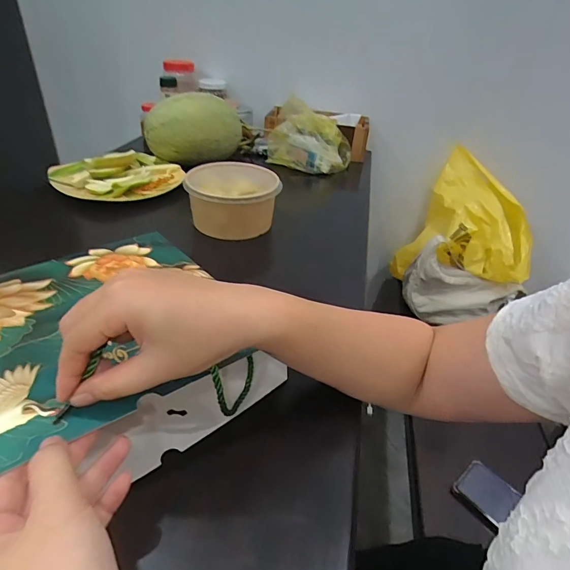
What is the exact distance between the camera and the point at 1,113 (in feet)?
3.99

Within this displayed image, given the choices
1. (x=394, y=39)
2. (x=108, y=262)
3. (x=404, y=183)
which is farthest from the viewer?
(x=404, y=183)

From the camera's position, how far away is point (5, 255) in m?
0.99

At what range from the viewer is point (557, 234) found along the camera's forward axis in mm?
1237

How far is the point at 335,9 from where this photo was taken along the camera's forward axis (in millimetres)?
625

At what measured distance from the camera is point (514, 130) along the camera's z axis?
1.13m

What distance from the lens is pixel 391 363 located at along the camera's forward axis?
1.107ft

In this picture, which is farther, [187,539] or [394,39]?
[394,39]

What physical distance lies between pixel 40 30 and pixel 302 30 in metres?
0.75

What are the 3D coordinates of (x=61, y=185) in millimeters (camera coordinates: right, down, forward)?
(-381, -169, 661)

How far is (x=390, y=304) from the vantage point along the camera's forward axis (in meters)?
1.26

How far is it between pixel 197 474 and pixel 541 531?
227 mm

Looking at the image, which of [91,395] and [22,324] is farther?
[22,324]

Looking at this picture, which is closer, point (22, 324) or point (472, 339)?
point (22, 324)

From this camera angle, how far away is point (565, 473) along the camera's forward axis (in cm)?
22.0

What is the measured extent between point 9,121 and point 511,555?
1.58m

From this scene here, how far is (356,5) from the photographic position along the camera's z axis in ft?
1.95

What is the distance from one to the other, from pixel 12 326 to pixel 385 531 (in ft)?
3.23

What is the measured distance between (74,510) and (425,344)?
0.951ft

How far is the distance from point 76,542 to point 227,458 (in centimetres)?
15.3

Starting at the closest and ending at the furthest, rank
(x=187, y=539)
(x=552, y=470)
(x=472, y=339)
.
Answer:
(x=552, y=470)
(x=187, y=539)
(x=472, y=339)

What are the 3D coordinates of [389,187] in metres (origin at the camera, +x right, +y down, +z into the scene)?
(0.340, -0.317, 1.266)

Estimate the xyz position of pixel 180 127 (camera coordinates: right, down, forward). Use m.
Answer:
(-0.199, -0.300, 0.739)
